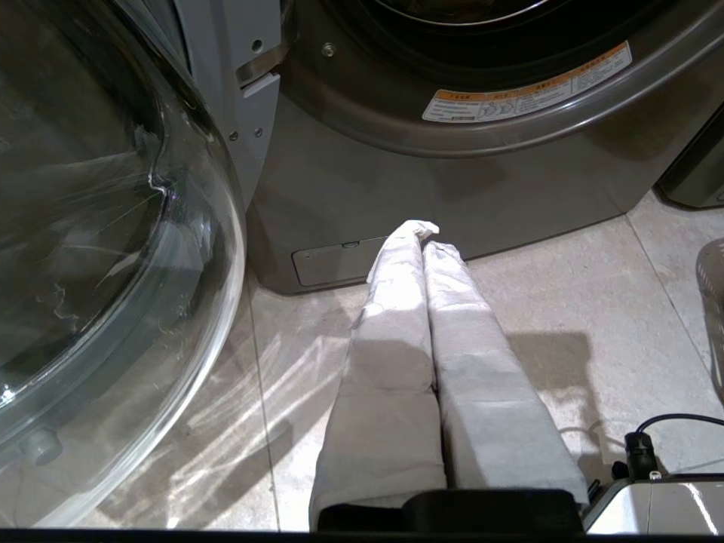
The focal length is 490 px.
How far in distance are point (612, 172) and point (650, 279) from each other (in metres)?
0.228

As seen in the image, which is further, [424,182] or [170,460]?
[170,460]

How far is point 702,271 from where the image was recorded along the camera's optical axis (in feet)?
2.678

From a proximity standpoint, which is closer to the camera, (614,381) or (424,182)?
(424,182)

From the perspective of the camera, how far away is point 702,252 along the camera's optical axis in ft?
2.733

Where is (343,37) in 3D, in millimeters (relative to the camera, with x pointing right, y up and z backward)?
(-16, 205, -431)

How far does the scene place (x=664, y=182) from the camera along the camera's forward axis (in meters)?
0.859

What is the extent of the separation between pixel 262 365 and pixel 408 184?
38.5cm

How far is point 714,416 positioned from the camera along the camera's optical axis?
0.703 meters

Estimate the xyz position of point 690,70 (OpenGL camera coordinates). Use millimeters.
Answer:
(379, 232, -553)

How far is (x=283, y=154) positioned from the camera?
0.503 m

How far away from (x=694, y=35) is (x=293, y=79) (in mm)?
437

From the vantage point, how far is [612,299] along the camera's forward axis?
0.801m

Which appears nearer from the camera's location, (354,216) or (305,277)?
(354,216)

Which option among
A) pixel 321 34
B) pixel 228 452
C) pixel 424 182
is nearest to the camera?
pixel 321 34

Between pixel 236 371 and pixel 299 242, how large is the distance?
259 mm

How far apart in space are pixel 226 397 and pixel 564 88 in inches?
25.12

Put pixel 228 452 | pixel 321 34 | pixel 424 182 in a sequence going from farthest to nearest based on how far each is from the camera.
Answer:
pixel 228 452 > pixel 424 182 > pixel 321 34

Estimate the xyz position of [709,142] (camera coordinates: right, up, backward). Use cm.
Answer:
(53.4, 19.8, -73.5)

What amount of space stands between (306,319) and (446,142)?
39.8cm

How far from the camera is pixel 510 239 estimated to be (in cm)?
80.5

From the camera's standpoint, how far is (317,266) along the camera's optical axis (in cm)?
74.3

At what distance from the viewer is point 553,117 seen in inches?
22.38
